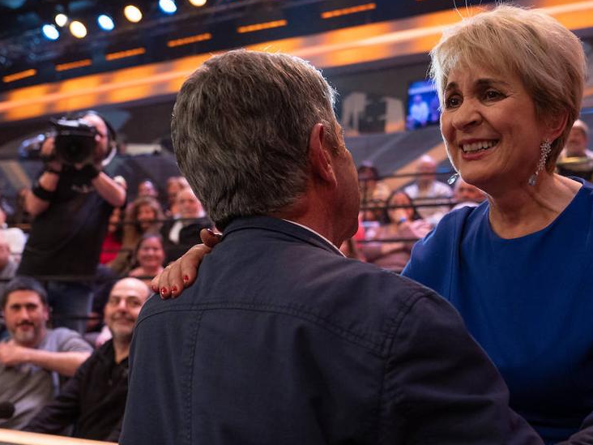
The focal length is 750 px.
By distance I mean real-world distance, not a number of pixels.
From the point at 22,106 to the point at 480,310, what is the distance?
12.1 meters

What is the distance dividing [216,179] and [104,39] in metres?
9.55

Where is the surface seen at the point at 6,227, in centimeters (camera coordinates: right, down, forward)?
(-260, 5, 708)

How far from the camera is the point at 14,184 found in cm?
1179

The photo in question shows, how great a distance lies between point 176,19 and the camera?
30.0ft

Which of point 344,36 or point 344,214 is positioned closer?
point 344,214

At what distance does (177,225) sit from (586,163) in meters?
3.23

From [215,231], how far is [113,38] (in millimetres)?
9314

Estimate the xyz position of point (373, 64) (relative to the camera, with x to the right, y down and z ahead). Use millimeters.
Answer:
(968, -1985, 9487)

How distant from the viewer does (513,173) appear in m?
1.15

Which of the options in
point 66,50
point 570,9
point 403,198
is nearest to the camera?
point 403,198

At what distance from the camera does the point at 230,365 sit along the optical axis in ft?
2.65

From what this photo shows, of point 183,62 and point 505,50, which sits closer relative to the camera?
point 505,50

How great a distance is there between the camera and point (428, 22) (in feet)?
29.5

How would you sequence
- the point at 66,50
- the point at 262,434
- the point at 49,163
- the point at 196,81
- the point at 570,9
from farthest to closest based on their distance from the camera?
the point at 66,50 → the point at 570,9 → the point at 49,163 → the point at 196,81 → the point at 262,434

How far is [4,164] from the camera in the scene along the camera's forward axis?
1187cm

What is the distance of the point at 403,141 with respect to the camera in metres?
9.13

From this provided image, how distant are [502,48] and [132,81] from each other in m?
10.4

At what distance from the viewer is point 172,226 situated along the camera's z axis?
20.6 ft

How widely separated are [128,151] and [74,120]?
7.37 metres

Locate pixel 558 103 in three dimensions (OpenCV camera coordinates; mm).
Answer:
(412, -188, 1156)

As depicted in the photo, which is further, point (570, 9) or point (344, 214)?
point (570, 9)

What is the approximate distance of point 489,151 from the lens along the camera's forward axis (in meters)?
1.17
